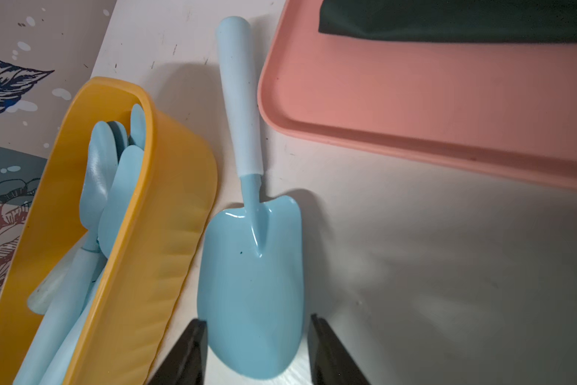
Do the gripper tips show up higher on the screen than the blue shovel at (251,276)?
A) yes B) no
B) no

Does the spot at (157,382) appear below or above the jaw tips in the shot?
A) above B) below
B) below

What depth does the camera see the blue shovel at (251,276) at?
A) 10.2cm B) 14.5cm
B) 14.5cm

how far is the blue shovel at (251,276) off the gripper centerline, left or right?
left 0.3cm

